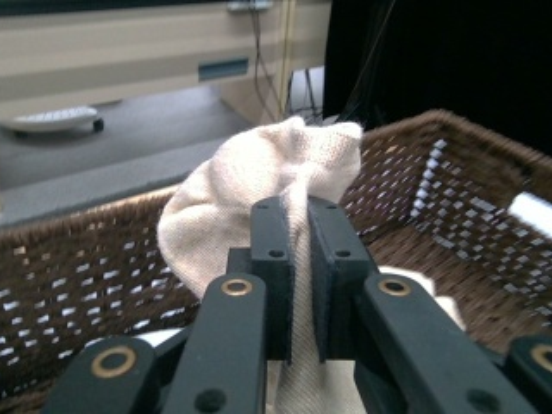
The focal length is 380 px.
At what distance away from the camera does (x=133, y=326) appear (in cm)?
26.2

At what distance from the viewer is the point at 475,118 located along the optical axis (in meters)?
1.32

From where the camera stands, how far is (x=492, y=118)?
4.179 feet

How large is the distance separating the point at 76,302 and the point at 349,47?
1.47m

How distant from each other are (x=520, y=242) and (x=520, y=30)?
1133 mm

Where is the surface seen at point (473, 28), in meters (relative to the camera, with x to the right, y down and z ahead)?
(0.642, -0.583, 1.249)

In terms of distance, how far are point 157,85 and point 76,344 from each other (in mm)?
1293

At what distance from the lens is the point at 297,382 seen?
8.9 cm

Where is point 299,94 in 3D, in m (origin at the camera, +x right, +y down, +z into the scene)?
(0.112, -0.556, 1.852)

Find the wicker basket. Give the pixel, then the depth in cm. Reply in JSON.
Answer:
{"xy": [485, 163], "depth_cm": 30.6}

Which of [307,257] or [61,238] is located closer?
[307,257]

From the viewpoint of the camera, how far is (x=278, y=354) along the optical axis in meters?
0.08

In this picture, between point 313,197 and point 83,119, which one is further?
point 83,119

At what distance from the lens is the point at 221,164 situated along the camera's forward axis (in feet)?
0.45

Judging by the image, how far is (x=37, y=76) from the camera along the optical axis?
1.14m

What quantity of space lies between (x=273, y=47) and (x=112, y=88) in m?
0.66

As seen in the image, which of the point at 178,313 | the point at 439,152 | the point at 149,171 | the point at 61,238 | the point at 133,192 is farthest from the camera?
the point at 149,171

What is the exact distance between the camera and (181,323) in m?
0.28
